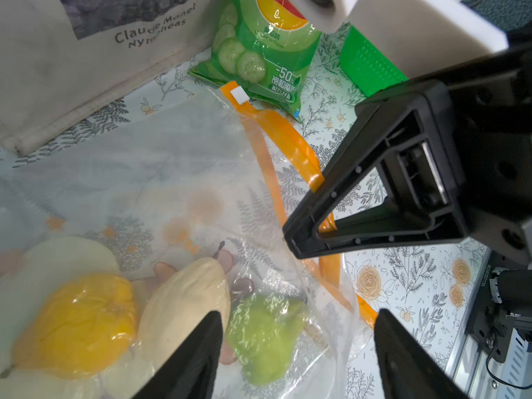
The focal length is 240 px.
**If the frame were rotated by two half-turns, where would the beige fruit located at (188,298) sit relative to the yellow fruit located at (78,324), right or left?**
Right

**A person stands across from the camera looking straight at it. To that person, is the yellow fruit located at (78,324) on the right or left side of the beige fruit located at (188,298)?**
Right

